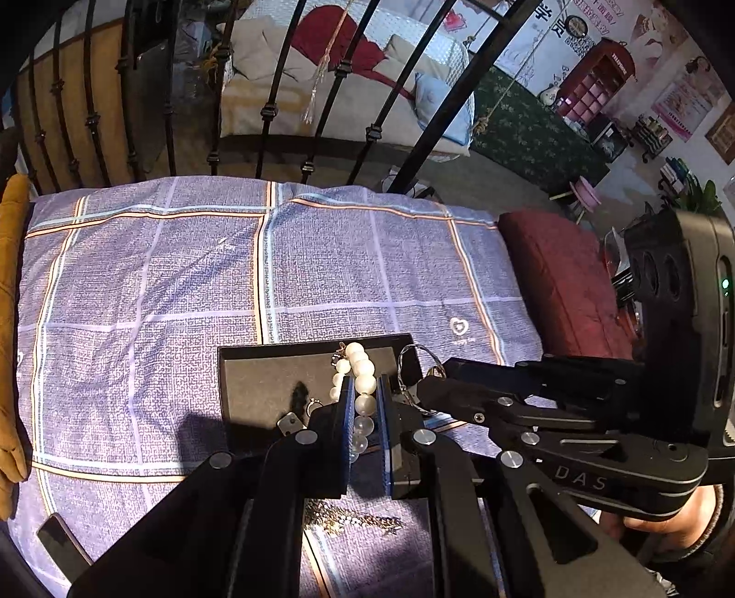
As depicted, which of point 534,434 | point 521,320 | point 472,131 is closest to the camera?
point 534,434

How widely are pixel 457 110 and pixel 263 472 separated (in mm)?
631

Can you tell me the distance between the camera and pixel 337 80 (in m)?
0.388

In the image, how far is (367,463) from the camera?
256 mm

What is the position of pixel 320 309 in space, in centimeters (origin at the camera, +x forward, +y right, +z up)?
(31.6, -5.3, 0.1)

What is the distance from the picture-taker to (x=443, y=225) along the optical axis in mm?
444

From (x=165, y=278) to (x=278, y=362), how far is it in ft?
0.526

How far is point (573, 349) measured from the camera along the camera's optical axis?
355mm

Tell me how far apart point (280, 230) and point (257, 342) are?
0.488ft

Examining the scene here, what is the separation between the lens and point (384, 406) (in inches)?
3.83

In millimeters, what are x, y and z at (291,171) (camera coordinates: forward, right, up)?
(1041, -315, 572)

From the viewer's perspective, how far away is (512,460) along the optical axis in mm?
64

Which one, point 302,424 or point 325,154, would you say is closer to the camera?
point 302,424

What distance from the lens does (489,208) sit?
5.036ft

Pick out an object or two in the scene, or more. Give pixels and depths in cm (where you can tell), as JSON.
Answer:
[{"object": "lilac checked bedspread", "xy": [161, 285], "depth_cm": 24.5}, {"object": "pearl bracelet", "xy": [361, 375]}, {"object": "shallow black tray", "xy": [267, 368], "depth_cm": 26.4}]

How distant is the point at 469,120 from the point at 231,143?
1027 millimetres

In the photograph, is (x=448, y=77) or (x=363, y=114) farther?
(x=448, y=77)

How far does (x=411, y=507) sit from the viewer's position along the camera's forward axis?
0.794ft
